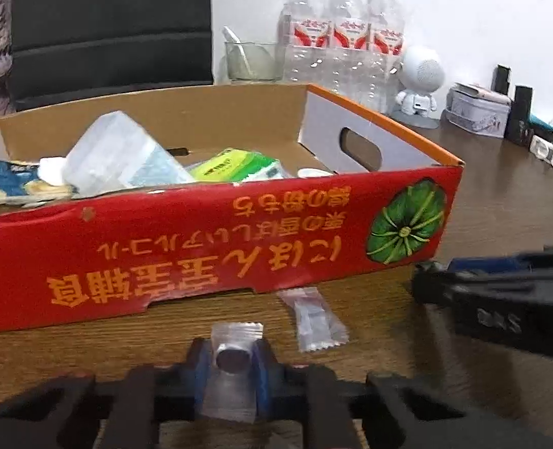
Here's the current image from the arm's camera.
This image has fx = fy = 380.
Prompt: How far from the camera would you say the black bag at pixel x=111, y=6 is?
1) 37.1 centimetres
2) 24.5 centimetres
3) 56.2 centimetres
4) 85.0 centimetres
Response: 1)

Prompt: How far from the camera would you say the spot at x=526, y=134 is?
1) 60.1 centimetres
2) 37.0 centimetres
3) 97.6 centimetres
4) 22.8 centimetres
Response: 1)

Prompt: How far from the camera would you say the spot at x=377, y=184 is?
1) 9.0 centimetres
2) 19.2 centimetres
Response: 2)

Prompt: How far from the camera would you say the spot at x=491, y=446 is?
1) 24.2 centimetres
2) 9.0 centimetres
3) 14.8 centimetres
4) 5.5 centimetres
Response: 4)

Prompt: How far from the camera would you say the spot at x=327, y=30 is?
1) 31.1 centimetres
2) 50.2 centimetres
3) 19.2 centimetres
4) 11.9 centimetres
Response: 2)

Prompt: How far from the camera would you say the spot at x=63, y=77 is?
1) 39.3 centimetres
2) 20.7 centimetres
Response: 1)

